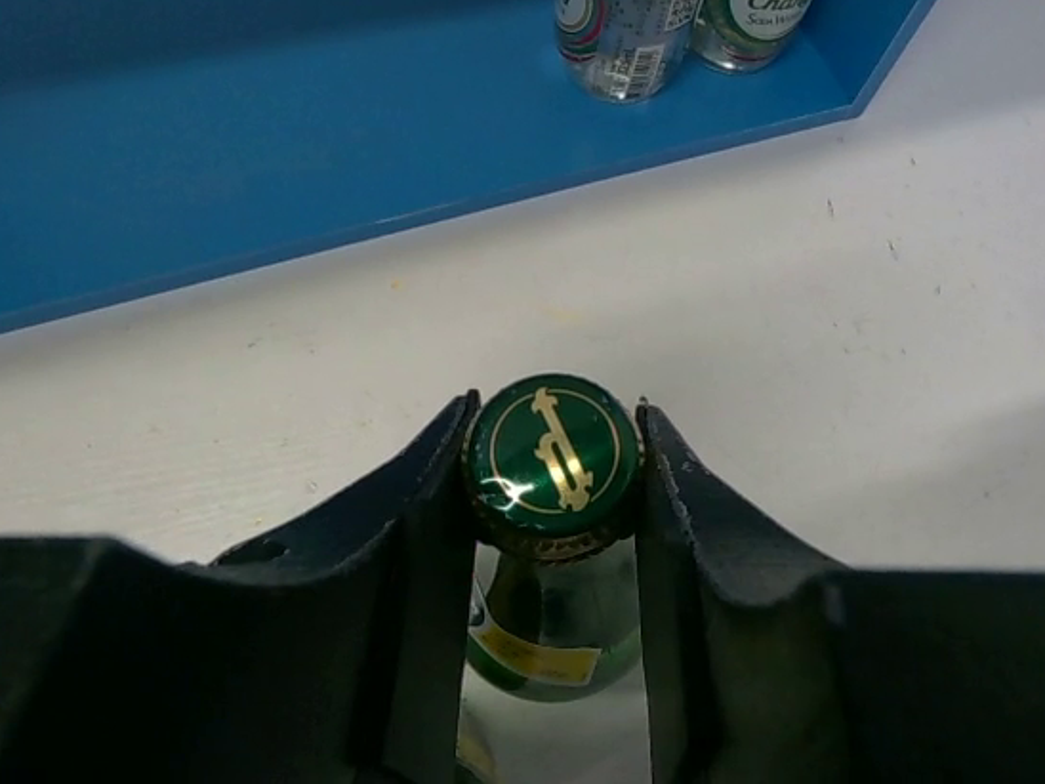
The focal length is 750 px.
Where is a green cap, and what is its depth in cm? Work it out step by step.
Position in the image: (552, 445)
Endpoints: (466, 467), (639, 467)
Span in pixels = 639 - 466 = 173 px
Physical span ≈ 2.5 cm
Distance = focal length · physical span / span in pixels = 750 · 2.5 / 173 = 10.8 cm
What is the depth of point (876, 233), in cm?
37.1
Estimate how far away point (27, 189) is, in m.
0.304
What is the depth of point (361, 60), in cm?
35.8
